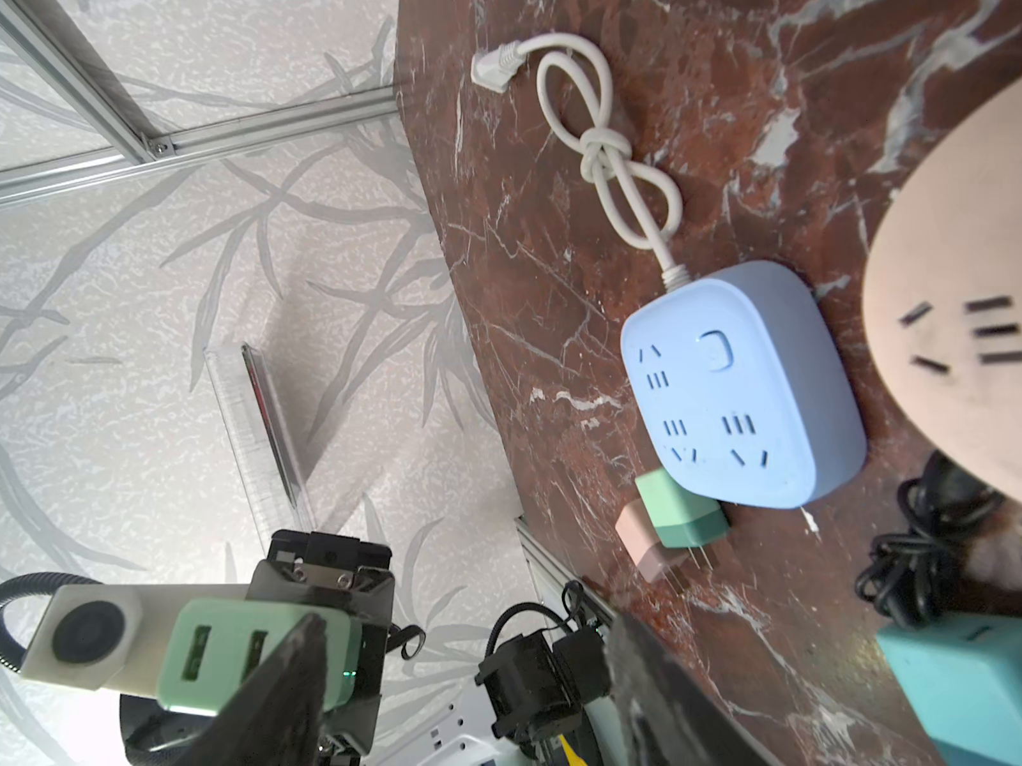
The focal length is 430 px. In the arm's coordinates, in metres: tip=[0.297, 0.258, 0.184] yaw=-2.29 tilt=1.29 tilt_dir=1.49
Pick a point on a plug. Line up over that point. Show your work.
Plug: at (683, 510)
Where the gripper would land: (944, 414)
Offset right in the image ~ -0.011 m
Offset up in the image ~ -0.149 m
Image right, in the arm's axes = (cos(yaw), sin(yaw)) = (cos(-2.29), sin(-2.29)) = (-0.659, -0.752)
Image up, in the arm's axes = (-sin(yaw), cos(yaw)) = (0.752, -0.659)
Move = offset right * image right + offset up * image up = -0.011 * (-0.659, -0.752) + (-0.149) * (0.752, -0.659) = (-0.105, 0.106) m
Goal = tip + move = (0.297, 0.258) + (-0.105, 0.106) = (0.192, 0.364) m
Distance to move = sqrt((-0.105)**2 + 0.106**2) = 0.149 m
Lined up already (within 0.02 m)? 0.149 >= 0.02, so no
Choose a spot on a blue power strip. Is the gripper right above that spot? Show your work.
Blue power strip: at (740, 385)
Where the gripper would land: (944, 414)
Offset right in the image ~ -0.039 m
Offset up in the image ~ -0.048 m (measured in the arm's xy plane; from this camera angle, the point appears above the landing spot)
Image right, in the arm's axes = (cos(yaw), sin(yaw)) = (cos(-2.29), sin(-2.29)) = (-0.659, -0.752)
Image up, in the arm's axes = (-sin(yaw), cos(yaw)) = (0.752, -0.659)
Move = offset right * image right + offset up * image up = -0.039 * (-0.659, -0.752) + (-0.048) * (0.752, -0.659) = (-0.010, 0.061) m
Goal = tip + move = (0.297, 0.258) + (-0.010, 0.061) = (0.287, 0.319) m
Distance to move = sqrt((-0.010)**2 + 0.061**2) = 0.062 m
Lined up (within 0.02 m)? 0.062 >= 0.02, so no
